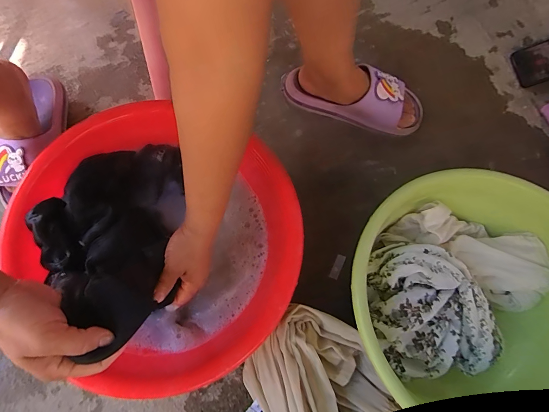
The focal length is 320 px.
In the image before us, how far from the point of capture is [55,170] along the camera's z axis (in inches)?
15.94

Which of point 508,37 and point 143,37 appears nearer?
point 143,37

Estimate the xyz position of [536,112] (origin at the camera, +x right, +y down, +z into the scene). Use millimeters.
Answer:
(470, -169, 633)

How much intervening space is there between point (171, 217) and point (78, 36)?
1.510ft

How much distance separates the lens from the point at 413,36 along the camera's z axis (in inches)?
26.30

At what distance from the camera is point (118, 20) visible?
0.62 m

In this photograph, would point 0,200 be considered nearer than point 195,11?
No

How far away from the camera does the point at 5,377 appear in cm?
41.4

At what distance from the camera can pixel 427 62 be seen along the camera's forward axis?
0.66 metres

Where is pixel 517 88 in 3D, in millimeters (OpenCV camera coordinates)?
(445, -218, 641)

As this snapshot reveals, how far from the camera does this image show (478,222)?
51.5cm

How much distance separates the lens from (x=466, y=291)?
437 millimetres

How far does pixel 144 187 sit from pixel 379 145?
40.5cm

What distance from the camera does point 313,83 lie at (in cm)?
54.4

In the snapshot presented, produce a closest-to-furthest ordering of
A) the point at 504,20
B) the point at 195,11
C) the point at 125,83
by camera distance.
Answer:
the point at 195,11
the point at 125,83
the point at 504,20

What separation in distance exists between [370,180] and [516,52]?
1.266 ft

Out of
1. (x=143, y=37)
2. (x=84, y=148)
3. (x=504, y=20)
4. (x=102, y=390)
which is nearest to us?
(x=102, y=390)

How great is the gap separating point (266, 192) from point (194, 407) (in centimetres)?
31.8

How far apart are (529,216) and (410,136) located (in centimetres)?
21.3

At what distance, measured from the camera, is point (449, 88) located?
2.156ft

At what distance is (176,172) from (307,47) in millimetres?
290

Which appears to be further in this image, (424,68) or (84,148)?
(424,68)

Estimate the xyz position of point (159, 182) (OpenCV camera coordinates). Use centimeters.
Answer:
(-17.7, -3.5, 46.5)
